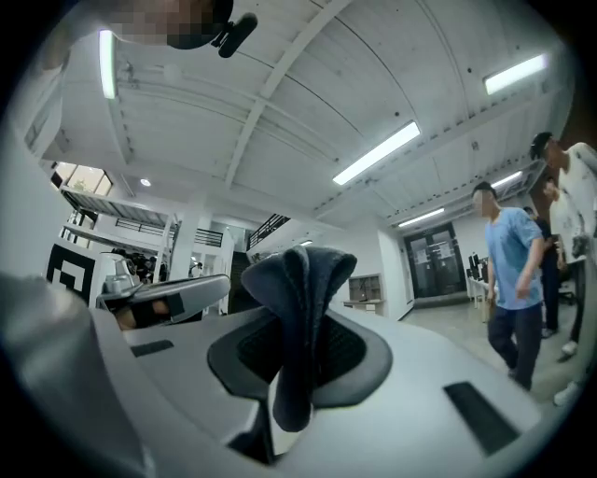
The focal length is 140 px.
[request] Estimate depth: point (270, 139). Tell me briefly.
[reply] About 1.64m from the camera.
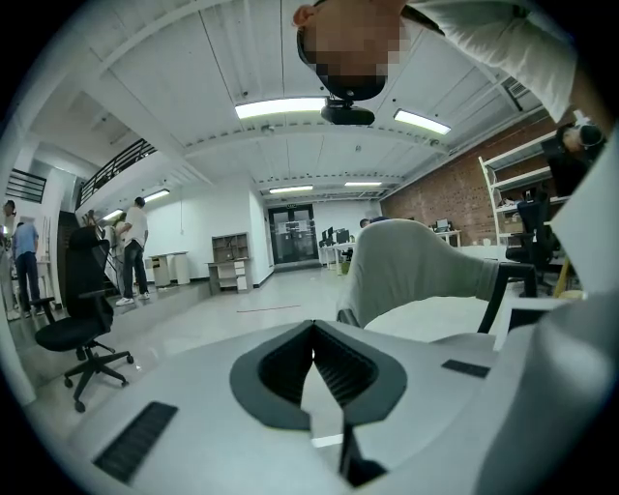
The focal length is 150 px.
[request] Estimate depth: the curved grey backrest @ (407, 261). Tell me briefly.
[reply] About 0.40m from the camera.
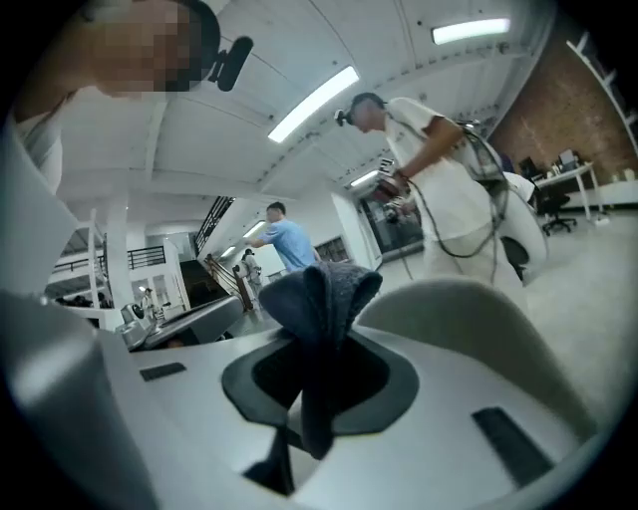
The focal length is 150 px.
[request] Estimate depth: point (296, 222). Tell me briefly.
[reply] About 4.15m from the camera.
